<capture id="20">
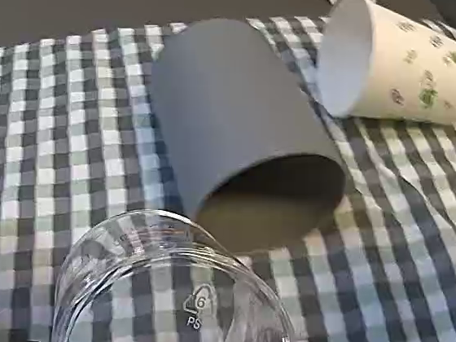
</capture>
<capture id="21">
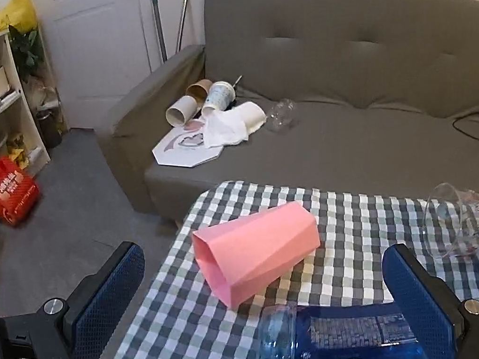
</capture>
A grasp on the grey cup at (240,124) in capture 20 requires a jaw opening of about 7cm.
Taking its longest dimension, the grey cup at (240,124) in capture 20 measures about 12cm.
